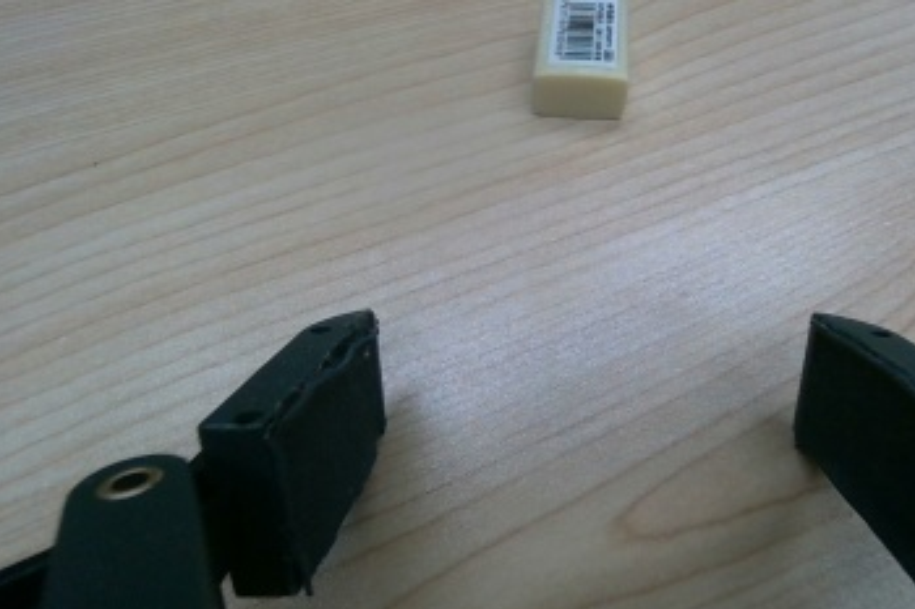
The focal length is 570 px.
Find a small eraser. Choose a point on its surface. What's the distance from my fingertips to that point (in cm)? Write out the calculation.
Where the fingertips would meet: pixel (581, 351), depth: about 11.4 cm
Small eraser: pixel (581, 71), depth: about 13.0 cm
Ahead = object depth - fingertip depth = 13.0 - 11.4 = 1.6 cm
Right of the fingertips: about 0.1 cm
Down from the fingertips: about -6.3 cm
Straight-line distance = sqrt(ahead^2 + right^2 + down^2) = sqrt(1.6^2 + 0.1^2 + (-6.3)^2) = 6.5 cm
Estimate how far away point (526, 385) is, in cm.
10.8
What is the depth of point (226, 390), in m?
0.11
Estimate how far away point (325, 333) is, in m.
0.08
